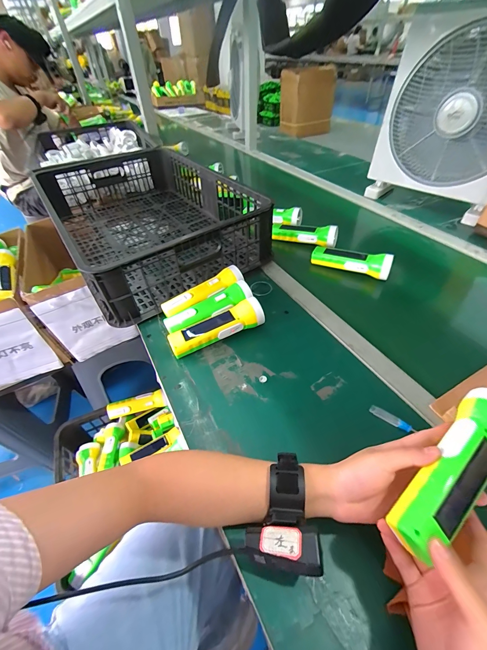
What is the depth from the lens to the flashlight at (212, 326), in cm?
51.1
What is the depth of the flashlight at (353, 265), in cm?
64.5
